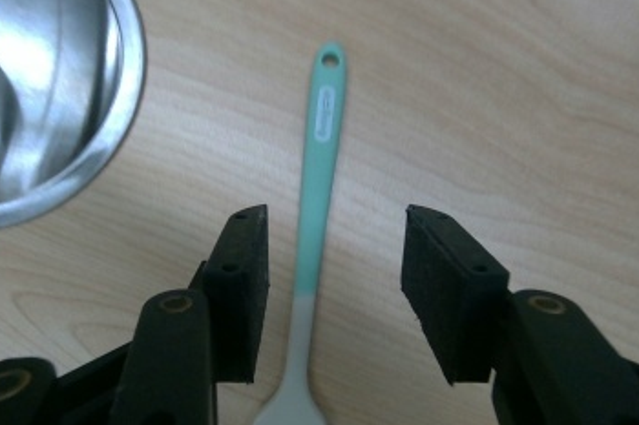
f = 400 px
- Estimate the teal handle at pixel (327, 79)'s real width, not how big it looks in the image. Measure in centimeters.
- Looks like 1.3cm.
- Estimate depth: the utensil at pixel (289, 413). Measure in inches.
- Somewhere near 6.5in.
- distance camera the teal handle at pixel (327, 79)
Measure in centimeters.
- Roughly 17.3cm from the viewpoint.
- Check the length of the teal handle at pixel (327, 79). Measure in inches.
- 4.3in end to end.
